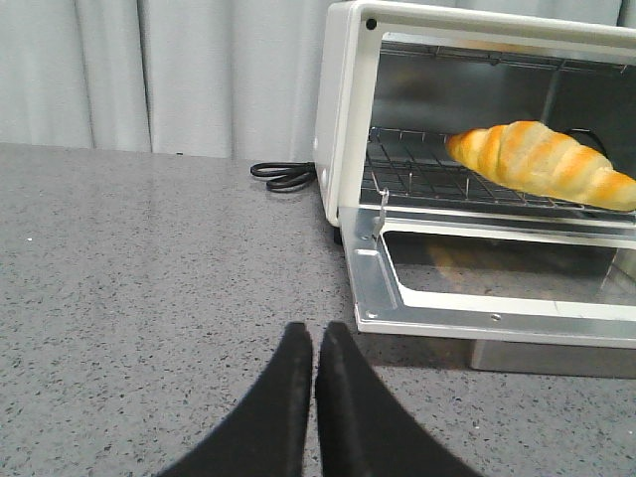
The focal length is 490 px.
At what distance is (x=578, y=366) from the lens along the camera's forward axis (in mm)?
301

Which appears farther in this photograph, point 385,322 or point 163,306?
point 163,306

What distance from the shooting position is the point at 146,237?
42.2cm

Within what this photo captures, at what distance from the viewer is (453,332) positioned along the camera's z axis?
0.279 meters

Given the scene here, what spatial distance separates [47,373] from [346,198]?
0.247 m

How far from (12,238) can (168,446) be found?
0.263m

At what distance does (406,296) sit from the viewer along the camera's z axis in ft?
0.997

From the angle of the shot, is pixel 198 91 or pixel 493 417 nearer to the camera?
pixel 493 417

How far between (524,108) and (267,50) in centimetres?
32.8

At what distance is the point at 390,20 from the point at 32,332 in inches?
12.34

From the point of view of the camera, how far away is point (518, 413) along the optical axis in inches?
10.54

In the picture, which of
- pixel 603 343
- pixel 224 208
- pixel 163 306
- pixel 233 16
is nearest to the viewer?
pixel 603 343

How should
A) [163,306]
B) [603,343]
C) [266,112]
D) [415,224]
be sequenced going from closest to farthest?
1. [603,343]
2. [163,306]
3. [415,224]
4. [266,112]

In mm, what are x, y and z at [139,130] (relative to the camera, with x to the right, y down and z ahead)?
(-232, -111, 635)

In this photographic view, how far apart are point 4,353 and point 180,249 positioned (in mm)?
153

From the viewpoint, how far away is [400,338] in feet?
1.055

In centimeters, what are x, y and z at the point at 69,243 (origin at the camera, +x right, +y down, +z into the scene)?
(-20.2, 2.2, 39.7)

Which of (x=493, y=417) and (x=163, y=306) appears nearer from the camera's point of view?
(x=493, y=417)

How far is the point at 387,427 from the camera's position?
6.8 cm

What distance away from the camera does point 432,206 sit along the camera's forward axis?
44.0 centimetres

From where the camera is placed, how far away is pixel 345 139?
0.390m

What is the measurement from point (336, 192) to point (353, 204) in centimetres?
1.9

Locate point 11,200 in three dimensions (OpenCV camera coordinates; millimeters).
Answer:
(-292, -15, 467)
